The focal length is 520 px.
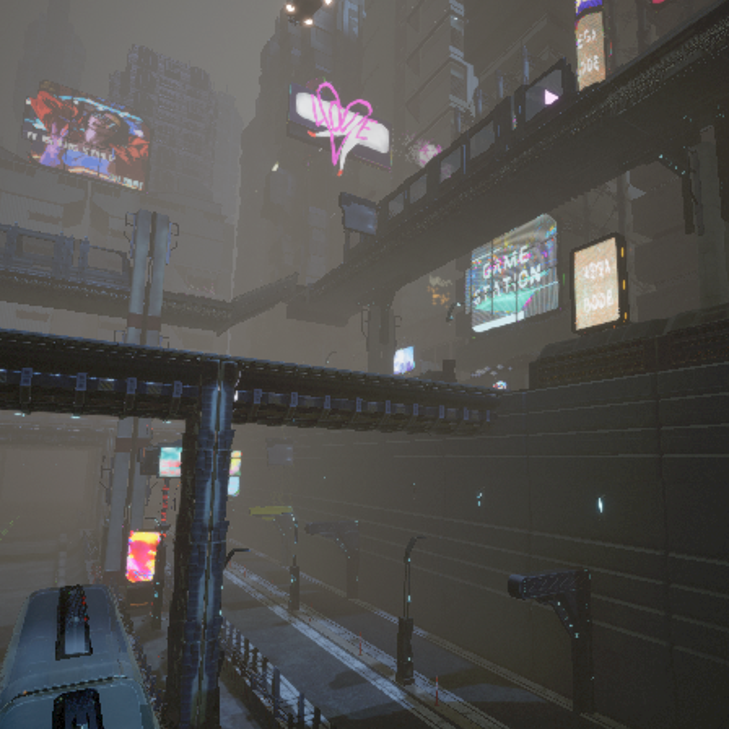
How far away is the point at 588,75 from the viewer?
42.2 m

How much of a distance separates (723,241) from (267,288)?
34910mm

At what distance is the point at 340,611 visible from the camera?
30369 mm

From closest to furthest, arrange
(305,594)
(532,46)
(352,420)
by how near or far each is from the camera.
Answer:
1. (352,420)
2. (305,594)
3. (532,46)

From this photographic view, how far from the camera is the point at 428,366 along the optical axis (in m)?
55.7

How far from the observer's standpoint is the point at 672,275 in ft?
96.1

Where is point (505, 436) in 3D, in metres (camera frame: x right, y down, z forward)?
(6.45, 3.35, 23.22)

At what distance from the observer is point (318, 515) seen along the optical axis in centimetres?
3979

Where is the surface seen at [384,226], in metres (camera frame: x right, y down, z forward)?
(1.53, -9.51, 36.86)

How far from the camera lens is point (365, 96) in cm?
7749

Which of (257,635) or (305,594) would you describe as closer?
(257,635)

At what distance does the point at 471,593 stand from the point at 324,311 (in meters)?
32.7

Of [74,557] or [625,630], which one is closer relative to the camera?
[625,630]

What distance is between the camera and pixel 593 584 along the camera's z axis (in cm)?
1831

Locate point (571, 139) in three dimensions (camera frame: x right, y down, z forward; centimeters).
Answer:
(935, -1003, 2327)

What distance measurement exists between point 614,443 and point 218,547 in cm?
1424

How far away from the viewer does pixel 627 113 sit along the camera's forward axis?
21.4 m

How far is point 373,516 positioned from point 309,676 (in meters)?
12.3

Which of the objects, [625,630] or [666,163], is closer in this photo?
[625,630]

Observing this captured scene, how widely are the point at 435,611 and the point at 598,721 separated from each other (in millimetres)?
10454

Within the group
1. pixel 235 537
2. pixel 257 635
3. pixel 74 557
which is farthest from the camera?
pixel 235 537

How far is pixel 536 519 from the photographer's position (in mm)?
21292

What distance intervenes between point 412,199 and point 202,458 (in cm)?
2744
